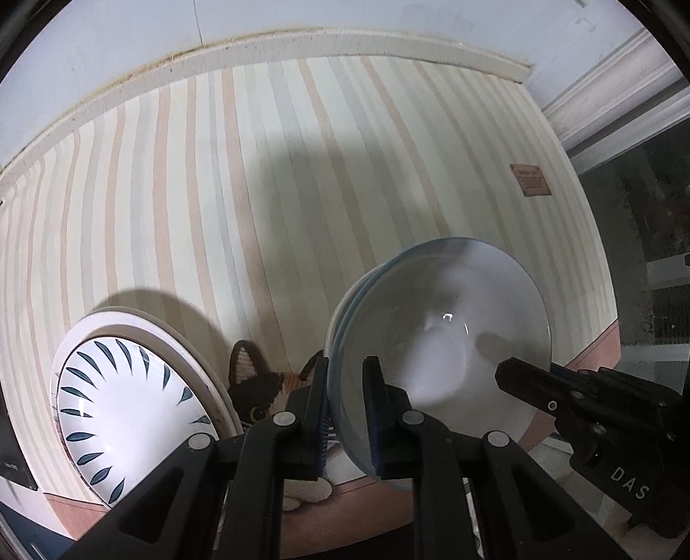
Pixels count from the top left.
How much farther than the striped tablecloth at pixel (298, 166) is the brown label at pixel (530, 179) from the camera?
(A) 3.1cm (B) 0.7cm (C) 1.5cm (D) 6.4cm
D

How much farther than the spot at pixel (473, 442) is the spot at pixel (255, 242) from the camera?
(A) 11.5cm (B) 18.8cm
B

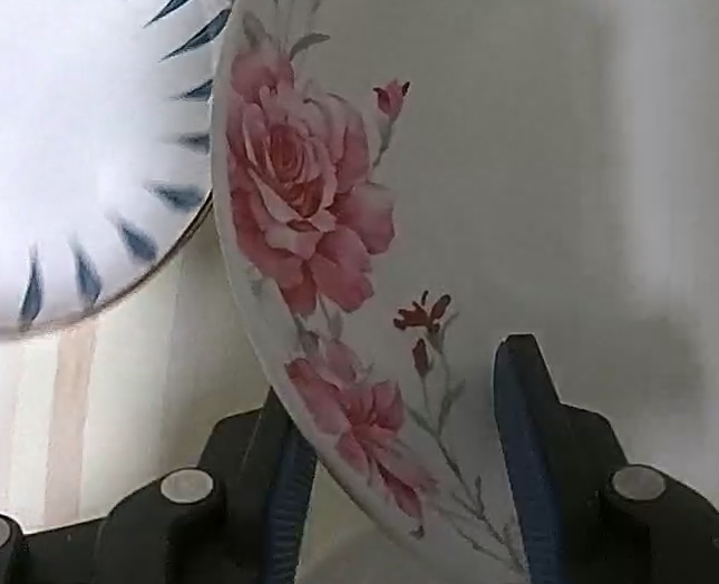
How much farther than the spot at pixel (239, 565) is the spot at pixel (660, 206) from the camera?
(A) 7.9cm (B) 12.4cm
A

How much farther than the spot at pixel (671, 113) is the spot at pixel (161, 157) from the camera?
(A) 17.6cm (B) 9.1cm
B

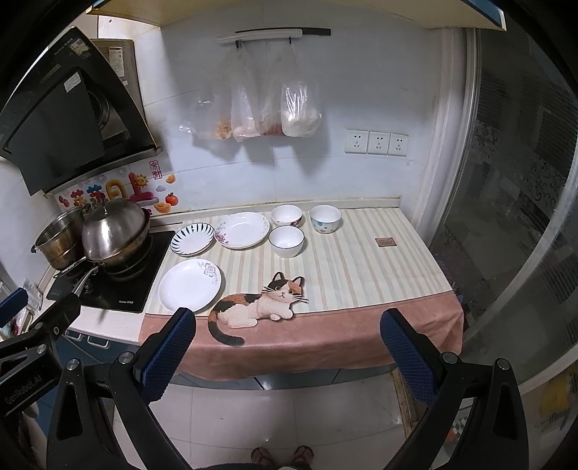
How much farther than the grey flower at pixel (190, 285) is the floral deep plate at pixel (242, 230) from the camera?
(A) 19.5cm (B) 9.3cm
A

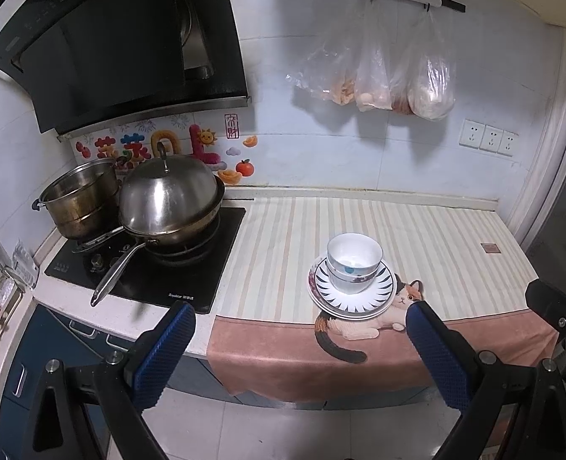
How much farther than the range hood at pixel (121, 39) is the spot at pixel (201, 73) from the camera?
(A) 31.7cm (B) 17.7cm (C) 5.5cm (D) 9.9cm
B

